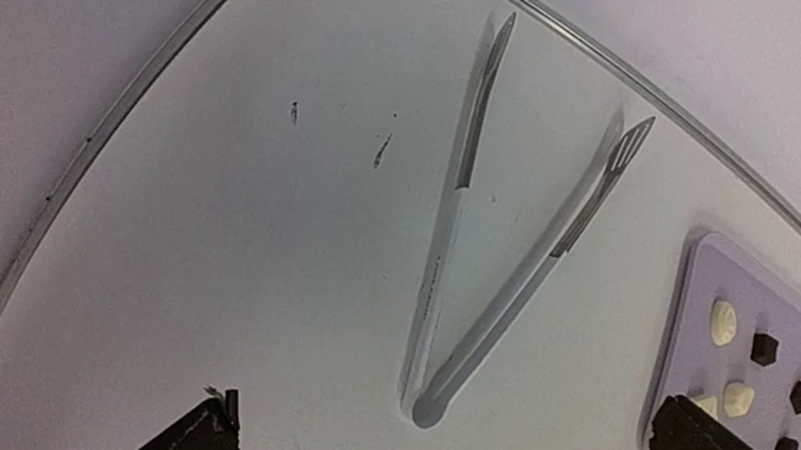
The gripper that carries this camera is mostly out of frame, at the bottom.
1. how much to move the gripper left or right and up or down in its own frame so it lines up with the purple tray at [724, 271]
254 millimetres to the right / 155 millimetres down
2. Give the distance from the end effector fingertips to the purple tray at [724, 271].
roughly 397 millimetres
